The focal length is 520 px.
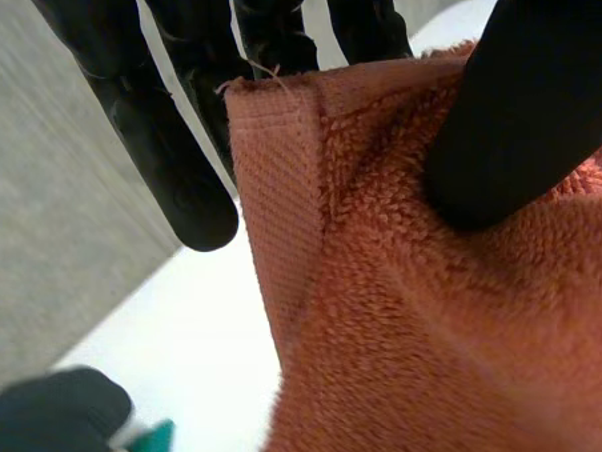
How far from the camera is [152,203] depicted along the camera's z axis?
66.3 centimetres

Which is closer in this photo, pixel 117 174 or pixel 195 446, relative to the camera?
pixel 195 446

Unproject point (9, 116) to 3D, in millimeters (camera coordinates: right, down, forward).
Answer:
(-305, -114, 577)

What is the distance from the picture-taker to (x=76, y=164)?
61.4 cm

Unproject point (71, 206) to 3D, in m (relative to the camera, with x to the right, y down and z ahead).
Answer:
(-0.258, -0.022, 0.613)

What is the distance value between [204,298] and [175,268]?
0.435 ft

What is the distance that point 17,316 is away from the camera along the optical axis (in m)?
0.586

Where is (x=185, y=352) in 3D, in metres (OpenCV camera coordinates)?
(-0.096, 0.107, 0.446)

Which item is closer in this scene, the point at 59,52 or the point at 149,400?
the point at 149,400

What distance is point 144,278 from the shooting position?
26.00 inches

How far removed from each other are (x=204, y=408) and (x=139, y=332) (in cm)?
20.1

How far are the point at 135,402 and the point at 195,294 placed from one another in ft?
0.439

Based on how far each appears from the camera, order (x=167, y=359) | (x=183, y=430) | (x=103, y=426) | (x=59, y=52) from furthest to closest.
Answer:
(x=59, y=52), (x=167, y=359), (x=183, y=430), (x=103, y=426)

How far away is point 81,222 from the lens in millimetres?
620

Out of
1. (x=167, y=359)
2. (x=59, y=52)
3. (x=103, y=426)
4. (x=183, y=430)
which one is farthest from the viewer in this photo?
(x=59, y=52)

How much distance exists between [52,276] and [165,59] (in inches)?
11.39

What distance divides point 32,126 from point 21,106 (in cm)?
2.2

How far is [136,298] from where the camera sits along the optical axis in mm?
628

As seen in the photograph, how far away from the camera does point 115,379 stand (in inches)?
19.12

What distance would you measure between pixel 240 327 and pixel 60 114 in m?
0.347

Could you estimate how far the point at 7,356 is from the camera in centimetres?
58.2

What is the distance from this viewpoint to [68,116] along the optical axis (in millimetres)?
608

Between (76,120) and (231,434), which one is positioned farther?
(76,120)
